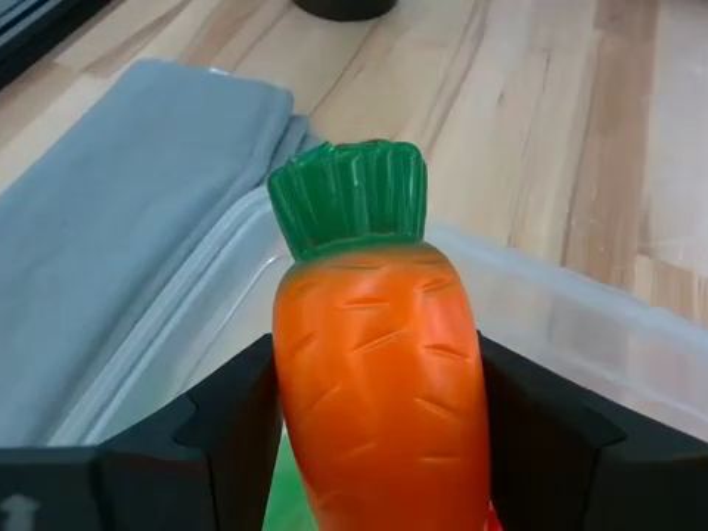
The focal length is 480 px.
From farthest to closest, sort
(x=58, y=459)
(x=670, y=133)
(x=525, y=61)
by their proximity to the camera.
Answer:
(x=525, y=61) → (x=670, y=133) → (x=58, y=459)

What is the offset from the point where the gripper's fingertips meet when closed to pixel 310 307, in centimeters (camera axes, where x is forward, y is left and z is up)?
(-2.7, 1.1, 1.3)

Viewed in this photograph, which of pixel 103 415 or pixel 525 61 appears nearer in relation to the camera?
pixel 103 415

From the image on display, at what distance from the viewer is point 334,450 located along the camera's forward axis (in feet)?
0.25

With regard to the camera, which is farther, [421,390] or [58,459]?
[421,390]

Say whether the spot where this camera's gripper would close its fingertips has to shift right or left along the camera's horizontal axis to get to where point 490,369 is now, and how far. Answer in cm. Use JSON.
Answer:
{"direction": "right", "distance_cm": 2.2}

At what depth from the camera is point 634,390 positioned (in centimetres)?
20.7

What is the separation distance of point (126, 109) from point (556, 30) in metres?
0.30

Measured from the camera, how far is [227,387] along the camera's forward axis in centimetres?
7.6

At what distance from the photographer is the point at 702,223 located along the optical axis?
0.26 m

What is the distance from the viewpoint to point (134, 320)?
0.598 ft

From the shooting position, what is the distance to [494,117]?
0.29m

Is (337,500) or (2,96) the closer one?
(337,500)

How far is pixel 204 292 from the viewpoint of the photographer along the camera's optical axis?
20.3 centimetres

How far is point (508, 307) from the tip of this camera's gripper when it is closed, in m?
0.13

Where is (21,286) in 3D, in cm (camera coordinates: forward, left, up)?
(19.0, 13.9, -0.9)

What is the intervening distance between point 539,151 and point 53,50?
1.014 ft

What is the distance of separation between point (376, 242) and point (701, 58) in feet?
1.22

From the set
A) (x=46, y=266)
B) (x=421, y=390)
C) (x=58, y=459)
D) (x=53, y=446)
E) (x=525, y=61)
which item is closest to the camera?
(x=58, y=459)

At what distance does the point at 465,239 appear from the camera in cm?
24.2

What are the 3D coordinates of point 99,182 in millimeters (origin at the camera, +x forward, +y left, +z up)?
(227, 125, 41)

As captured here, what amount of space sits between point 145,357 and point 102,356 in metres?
0.02

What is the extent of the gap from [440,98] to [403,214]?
231mm

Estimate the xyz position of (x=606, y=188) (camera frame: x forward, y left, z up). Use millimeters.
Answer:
(270, -138, 42)

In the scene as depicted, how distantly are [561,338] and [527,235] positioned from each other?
0.06m

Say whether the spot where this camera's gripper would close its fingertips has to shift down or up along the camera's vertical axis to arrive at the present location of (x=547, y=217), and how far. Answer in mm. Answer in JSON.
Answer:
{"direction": "up", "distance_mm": 45}

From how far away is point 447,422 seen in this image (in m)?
0.08
